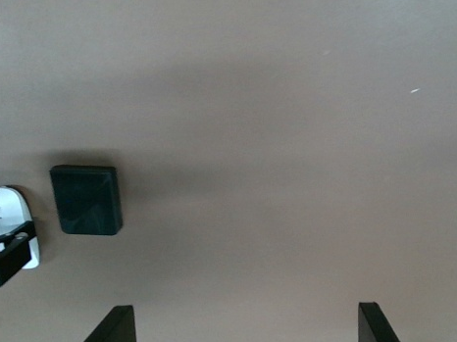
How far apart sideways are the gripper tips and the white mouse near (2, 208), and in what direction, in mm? left: 303 millimeters
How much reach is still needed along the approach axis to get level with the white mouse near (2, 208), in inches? 11.0 inches
